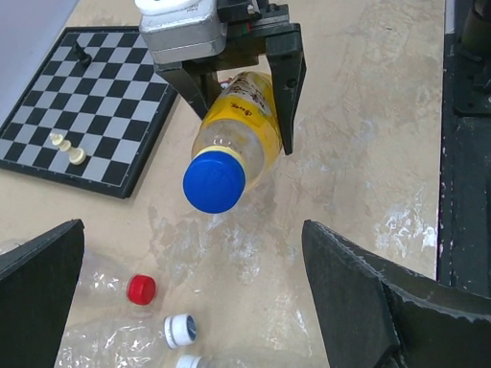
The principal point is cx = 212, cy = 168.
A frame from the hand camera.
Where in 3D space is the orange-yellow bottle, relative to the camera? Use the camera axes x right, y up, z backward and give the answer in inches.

(0.6, 0.5, -8.4)

